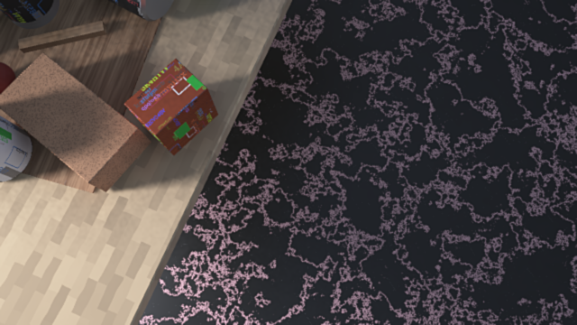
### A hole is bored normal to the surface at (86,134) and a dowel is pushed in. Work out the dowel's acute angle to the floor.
about 90°

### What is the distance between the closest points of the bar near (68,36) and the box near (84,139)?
about 3.9 cm

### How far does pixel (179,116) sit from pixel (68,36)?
about 22.0 cm

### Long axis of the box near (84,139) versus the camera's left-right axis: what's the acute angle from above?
about 38°

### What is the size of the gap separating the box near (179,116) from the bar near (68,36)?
about 13.3 cm

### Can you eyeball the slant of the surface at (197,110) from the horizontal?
about 90°

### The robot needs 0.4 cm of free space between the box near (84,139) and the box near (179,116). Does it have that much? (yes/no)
yes

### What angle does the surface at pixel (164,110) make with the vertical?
about 90°

